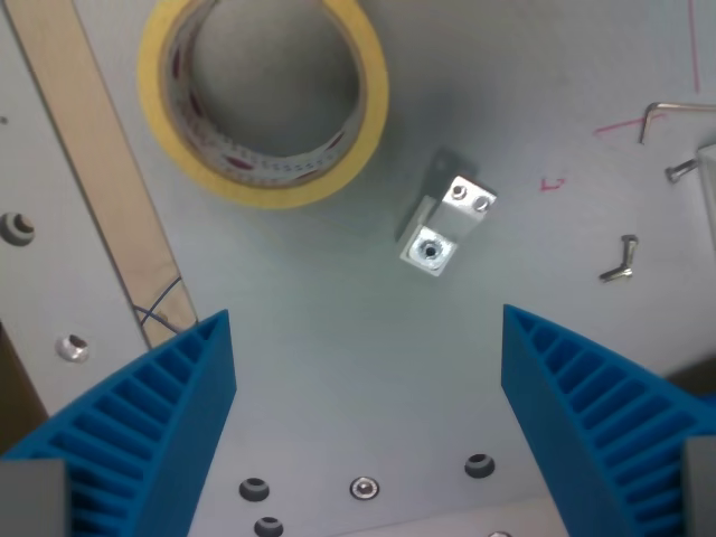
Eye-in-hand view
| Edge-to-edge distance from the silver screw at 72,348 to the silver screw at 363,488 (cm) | 17.1 |
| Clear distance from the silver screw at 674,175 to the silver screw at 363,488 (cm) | 23.7 |
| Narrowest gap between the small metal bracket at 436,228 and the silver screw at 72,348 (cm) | 18.1 |
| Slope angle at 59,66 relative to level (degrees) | 0 |
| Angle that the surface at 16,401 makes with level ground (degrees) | 2 |
